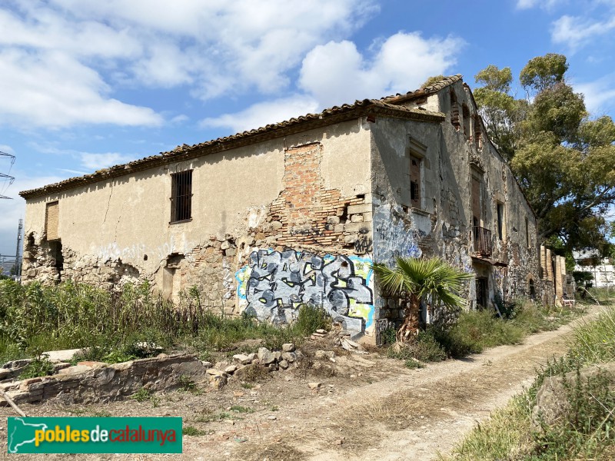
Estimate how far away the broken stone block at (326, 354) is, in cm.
808.6
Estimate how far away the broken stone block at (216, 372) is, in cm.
664.5
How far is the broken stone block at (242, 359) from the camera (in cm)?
720.1
